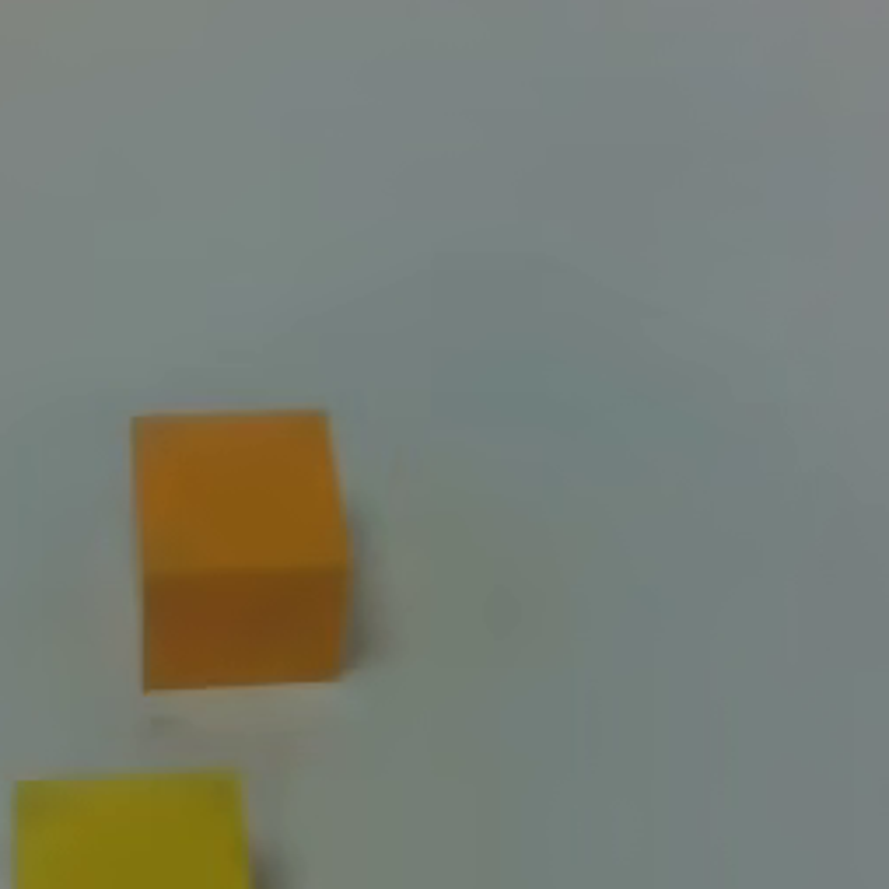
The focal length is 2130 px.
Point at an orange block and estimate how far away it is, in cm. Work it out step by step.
Location: (236, 491)
Edges: (236, 413), (250, 682)
Span in pixels = √((250 - 236)² + (682 - 413)²) = 269 px
Actual span ≈ 5.5 cm
Distance = focal length · actual span / span in pixels = 2130 · 5.5 / 269 = 43.6 cm
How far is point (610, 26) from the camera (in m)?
0.59
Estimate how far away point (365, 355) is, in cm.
50.2
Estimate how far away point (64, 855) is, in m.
0.36
